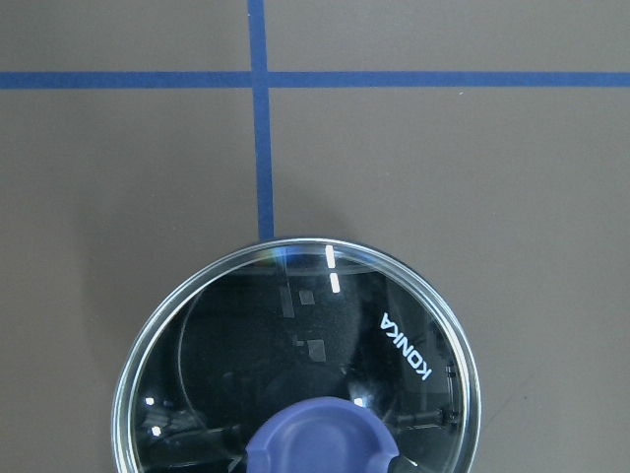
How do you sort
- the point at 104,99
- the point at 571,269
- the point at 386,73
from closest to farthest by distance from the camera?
the point at 104,99 < the point at 386,73 < the point at 571,269

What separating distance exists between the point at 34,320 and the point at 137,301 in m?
0.062

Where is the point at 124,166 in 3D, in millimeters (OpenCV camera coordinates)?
(-117, -44, 280)

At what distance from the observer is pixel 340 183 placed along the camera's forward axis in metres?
0.298

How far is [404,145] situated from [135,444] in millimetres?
230

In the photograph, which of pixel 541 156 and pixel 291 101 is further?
pixel 541 156

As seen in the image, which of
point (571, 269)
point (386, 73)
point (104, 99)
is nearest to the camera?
point (104, 99)

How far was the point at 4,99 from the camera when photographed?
0.880ft

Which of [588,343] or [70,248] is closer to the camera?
[70,248]

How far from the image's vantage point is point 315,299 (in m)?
0.226

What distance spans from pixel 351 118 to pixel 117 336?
0.668 ft

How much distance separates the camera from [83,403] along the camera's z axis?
0.948ft

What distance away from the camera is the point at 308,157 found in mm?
294

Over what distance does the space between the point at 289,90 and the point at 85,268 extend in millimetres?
169

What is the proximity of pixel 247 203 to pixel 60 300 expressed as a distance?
130 mm

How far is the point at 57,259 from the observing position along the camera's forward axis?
0.918 feet

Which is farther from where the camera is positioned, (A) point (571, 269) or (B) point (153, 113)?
(A) point (571, 269)

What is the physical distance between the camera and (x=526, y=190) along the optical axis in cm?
31.5

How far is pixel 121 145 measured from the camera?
0.916 feet

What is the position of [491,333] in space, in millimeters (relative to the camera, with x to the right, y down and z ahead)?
(124, 67, 321)

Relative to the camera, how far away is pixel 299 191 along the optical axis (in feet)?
0.969

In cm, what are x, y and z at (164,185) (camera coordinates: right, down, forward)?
(-9.3, -3.3, 28.4)

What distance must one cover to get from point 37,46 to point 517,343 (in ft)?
1.195
